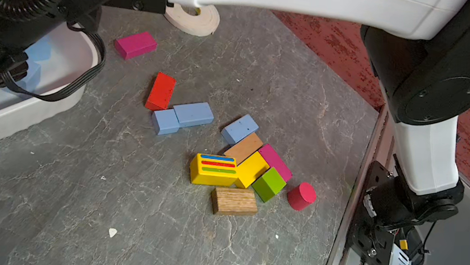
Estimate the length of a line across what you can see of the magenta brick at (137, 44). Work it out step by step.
Actual span: about 6.2 cm
Edge pixels: (117, 50), (154, 40)
Apparent span = sqrt((154 - 117)^2 + (50 - 40)^2) = 38 px
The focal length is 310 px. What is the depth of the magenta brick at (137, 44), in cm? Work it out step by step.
Distance from the camera = focal length * actual span / apparent span = 310 * 6.2 / 38 = 50.6 cm
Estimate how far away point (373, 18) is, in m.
0.195
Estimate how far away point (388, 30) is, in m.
0.204
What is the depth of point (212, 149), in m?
0.448
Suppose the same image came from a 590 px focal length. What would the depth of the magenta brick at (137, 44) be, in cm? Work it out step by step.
Distance from the camera = focal length * actual span / apparent span = 590 * 6.2 / 38 = 96.3 cm
